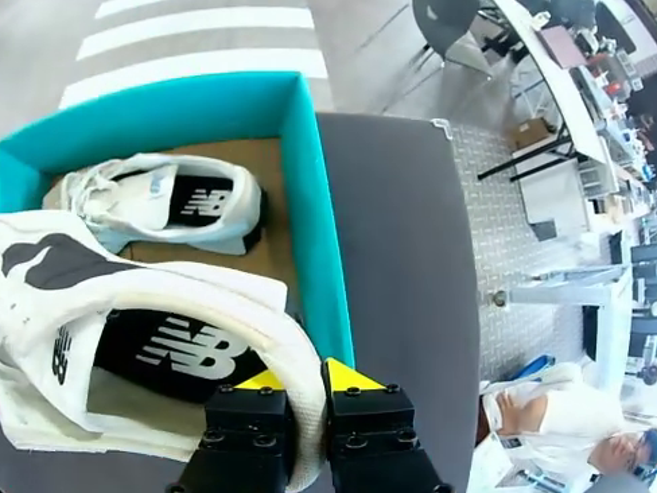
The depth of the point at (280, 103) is 0.28 meters.
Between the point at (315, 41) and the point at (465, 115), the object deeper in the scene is the point at (465, 115).
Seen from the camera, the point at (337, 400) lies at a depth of 0.08 meters.
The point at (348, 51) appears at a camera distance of 1.39 meters.
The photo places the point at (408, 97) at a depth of 1.46 meters.
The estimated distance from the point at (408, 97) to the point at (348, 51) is 0.45 meters.
